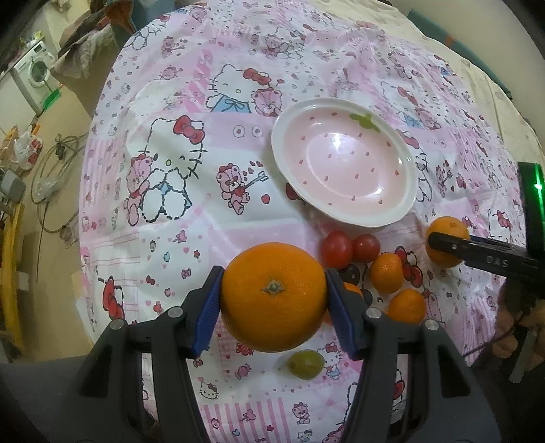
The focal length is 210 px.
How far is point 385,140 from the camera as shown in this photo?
10.37 inches

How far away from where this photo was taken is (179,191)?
19.4 centimetres

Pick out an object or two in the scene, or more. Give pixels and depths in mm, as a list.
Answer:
- grape (304, 364): 141 mm
- plate (344, 162): 255 mm
- table (163, 238): 169 mm

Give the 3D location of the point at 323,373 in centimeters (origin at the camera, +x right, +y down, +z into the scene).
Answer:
(4.6, 14.3, 15.2)

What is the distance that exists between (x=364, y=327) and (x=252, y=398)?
5.81 inches

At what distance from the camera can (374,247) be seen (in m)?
0.193

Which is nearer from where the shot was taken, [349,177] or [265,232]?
[265,232]

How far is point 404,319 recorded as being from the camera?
0.161 meters

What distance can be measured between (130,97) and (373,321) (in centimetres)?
37.9

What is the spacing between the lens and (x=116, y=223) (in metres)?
0.181

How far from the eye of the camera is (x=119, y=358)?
4.3cm

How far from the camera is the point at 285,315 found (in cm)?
8.5

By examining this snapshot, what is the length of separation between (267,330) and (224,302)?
25mm

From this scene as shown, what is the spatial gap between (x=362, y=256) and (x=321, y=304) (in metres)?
0.116

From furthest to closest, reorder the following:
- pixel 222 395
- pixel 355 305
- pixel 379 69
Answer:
pixel 379 69
pixel 222 395
pixel 355 305

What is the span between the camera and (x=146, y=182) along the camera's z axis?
7.27 inches

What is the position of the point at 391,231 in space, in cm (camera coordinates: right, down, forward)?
(13.9, 1.5, 22.0)

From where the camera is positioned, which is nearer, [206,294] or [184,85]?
[206,294]
